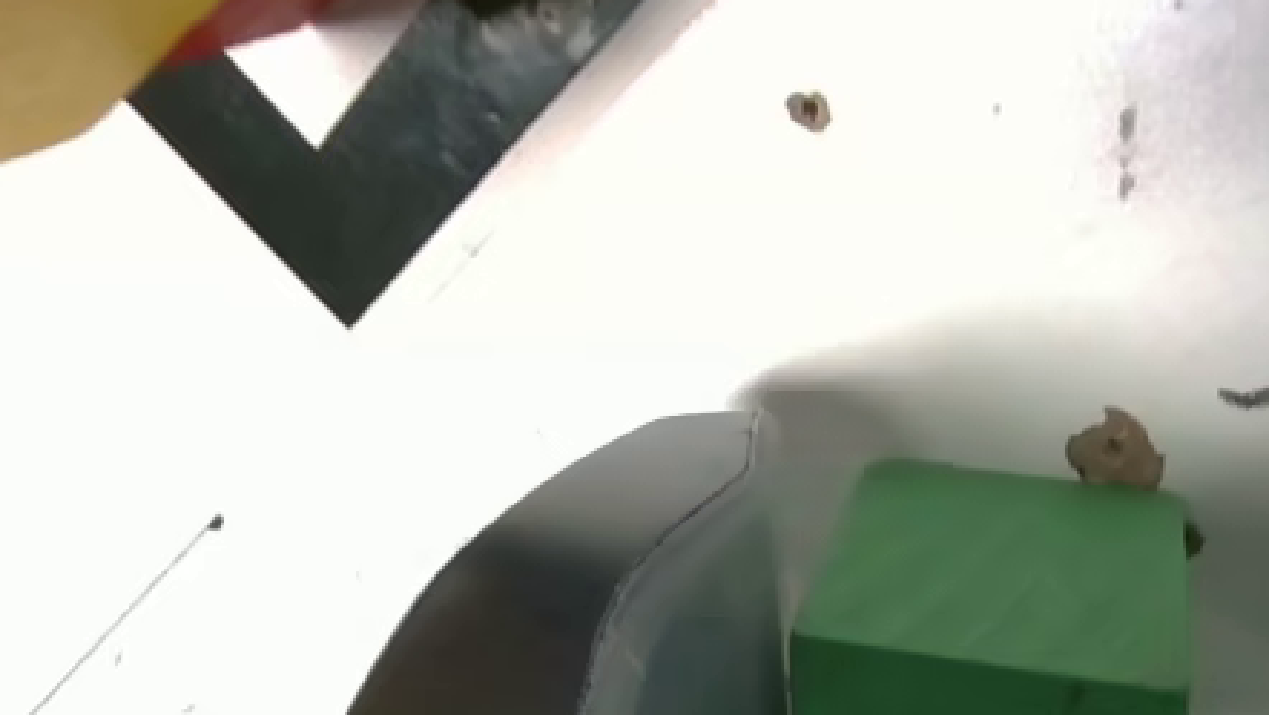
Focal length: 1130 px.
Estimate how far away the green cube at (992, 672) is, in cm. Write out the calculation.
Actual span ≈ 4.0 cm
Edge pixels: (789, 659), (1190, 685)
Span in the image = √((1190 - 789)² + (685 - 659)²) = 402 px
Distance = focal length × actual span / span in the image = 1130 × 4.0 / 402 = 11.2 cm
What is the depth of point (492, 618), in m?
0.09
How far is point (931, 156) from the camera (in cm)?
12.6
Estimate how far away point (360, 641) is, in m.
0.20
